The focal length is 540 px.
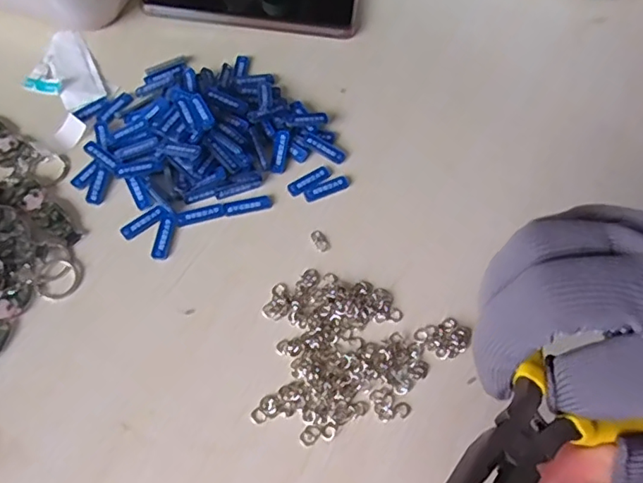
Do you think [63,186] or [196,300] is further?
[63,186]

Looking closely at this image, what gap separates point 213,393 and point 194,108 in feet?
0.586

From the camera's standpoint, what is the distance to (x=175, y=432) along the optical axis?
0.280 m

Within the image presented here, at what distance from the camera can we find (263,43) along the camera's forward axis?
40.5 centimetres

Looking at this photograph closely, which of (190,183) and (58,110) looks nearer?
(190,183)

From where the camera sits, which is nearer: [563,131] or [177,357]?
[177,357]

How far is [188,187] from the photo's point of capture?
1.114 ft

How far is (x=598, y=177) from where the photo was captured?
373 millimetres

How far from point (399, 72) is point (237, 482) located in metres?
0.292

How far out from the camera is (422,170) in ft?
1.176

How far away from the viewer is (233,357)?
0.989 feet

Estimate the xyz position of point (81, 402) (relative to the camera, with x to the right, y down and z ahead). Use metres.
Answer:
(-0.127, 0.085, 0.286)

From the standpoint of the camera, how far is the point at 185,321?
0.310 metres

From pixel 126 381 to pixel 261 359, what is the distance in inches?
2.90

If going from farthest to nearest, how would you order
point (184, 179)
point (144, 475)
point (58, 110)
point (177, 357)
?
point (58, 110) → point (184, 179) → point (177, 357) → point (144, 475)

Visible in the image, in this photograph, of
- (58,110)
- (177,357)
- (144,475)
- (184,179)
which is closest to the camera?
(144,475)

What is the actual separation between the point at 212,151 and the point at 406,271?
0.144 metres

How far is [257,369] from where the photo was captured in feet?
0.978

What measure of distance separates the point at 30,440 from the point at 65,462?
0.075ft

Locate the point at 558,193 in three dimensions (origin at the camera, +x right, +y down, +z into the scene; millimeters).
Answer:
(155, -31, 353)

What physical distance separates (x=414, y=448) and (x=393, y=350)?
0.052m

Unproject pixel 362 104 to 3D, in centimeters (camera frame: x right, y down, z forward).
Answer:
(2.9, -9.7, 38.1)

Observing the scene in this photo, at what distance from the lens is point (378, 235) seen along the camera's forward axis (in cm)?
34.1
